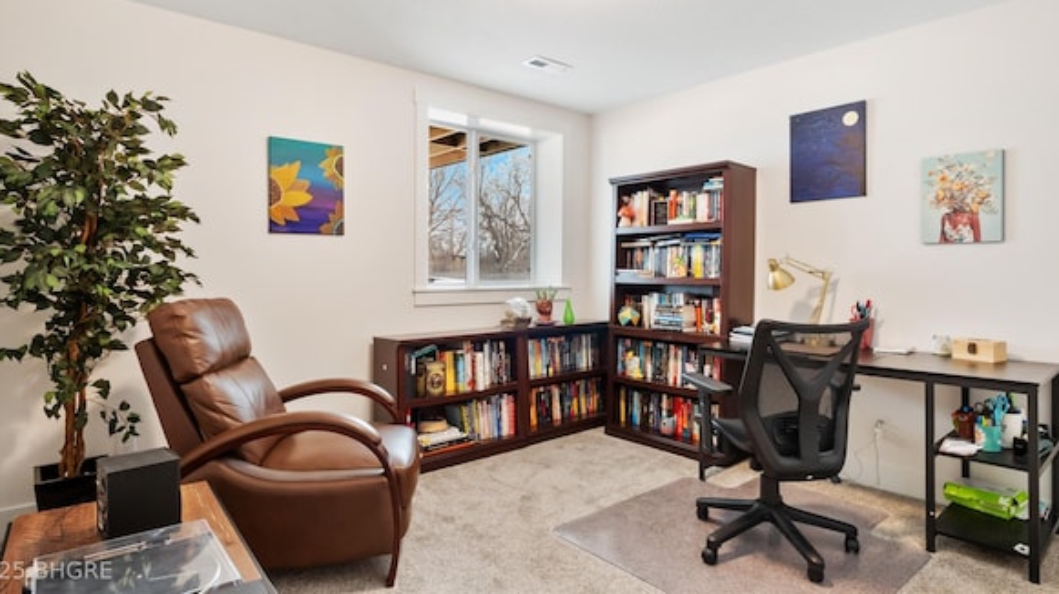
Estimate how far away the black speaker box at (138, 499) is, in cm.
150.2
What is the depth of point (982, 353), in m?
2.617
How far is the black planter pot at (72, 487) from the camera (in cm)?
219.9
